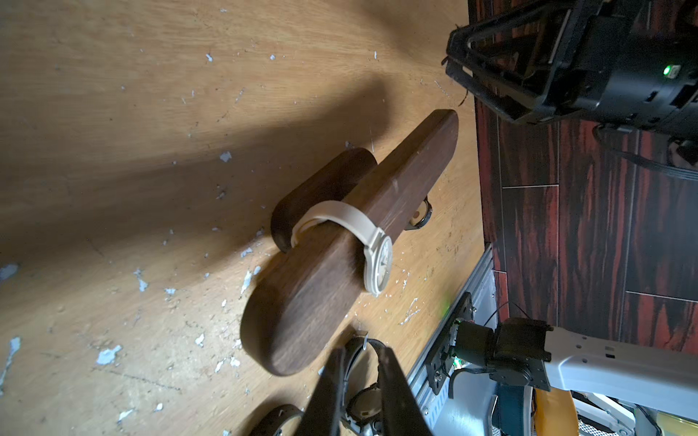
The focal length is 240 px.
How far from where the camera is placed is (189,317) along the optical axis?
0.150m

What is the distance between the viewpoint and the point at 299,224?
13.8 centimetres

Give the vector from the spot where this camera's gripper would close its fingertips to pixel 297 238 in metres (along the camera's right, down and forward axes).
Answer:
(-0.034, -0.041, 0.043)

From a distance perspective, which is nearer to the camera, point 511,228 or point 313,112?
point 313,112

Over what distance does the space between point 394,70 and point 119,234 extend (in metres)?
0.309

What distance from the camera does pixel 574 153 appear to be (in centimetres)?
49.7

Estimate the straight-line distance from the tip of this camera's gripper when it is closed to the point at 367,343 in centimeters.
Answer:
20.0

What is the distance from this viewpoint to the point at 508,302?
26.55 inches

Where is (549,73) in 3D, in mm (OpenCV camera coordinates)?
(121, -87, 155)

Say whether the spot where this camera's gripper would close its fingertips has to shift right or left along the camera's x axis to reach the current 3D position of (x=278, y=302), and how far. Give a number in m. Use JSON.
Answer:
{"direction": "left", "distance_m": 0.034}

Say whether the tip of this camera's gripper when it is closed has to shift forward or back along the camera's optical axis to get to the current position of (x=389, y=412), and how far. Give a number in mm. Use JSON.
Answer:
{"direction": "back", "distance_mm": 31}

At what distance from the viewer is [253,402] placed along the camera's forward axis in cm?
18.3

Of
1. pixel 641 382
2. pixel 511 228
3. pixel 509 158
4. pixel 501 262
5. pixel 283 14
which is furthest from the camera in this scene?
pixel 501 262

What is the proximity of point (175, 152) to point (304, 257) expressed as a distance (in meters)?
0.100

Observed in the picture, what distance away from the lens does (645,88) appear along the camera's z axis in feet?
0.491

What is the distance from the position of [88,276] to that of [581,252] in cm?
75.7

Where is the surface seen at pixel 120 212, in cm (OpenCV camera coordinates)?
(-12.2, -0.4, 12.6)

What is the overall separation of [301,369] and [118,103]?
0.155 m

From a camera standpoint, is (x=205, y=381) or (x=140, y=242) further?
(x=205, y=381)

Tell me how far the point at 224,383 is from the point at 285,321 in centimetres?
10.7

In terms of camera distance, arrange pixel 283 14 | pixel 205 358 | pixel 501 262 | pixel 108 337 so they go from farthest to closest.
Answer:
pixel 501 262 > pixel 283 14 > pixel 205 358 > pixel 108 337

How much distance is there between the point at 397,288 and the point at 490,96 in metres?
0.229

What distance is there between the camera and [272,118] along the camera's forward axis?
7.36 inches

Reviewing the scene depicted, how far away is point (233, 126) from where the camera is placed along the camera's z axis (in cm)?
16.6

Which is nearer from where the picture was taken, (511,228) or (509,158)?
(509,158)

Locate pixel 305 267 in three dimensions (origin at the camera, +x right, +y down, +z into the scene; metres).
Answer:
(-0.024, 0.020, 0.113)

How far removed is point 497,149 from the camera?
0.579 metres
